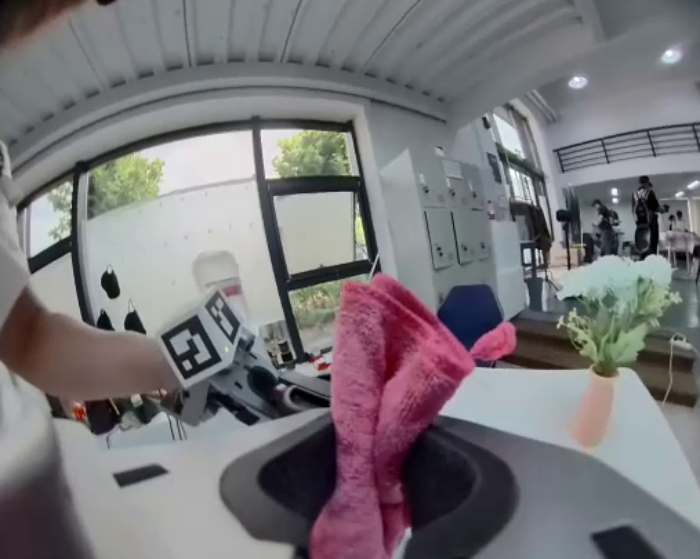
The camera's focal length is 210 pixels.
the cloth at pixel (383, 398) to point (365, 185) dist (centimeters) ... 215
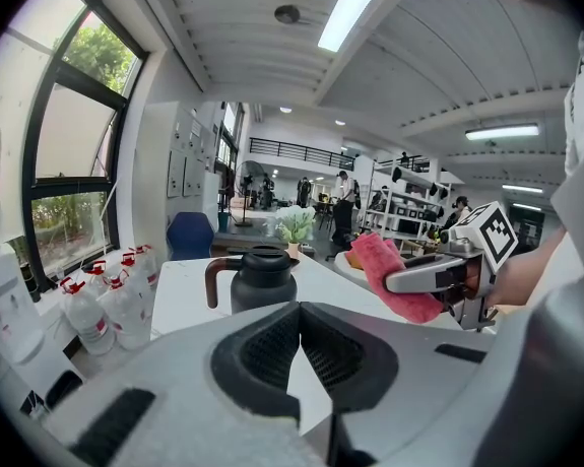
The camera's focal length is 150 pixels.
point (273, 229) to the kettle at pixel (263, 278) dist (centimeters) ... 327
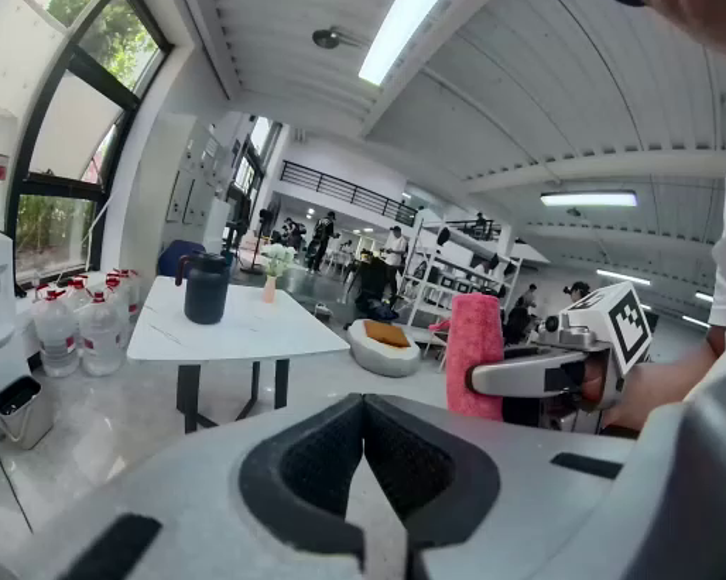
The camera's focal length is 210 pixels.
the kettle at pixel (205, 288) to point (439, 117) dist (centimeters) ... 282
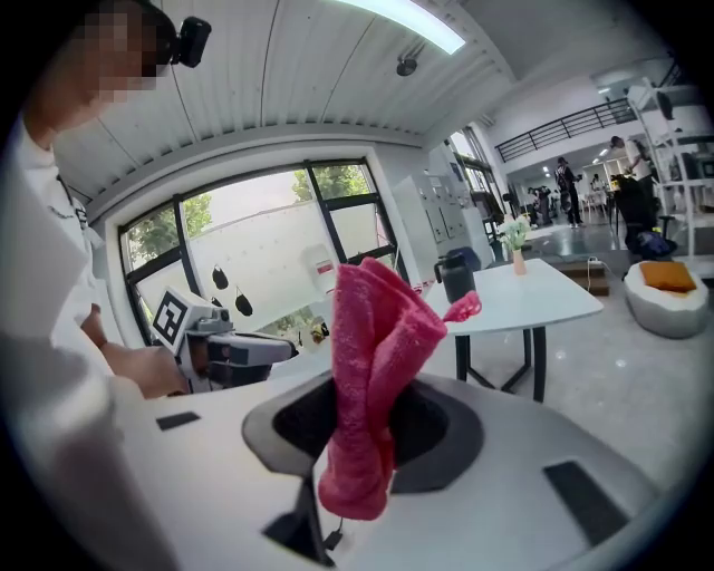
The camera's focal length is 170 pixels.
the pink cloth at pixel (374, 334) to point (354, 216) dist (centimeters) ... 243
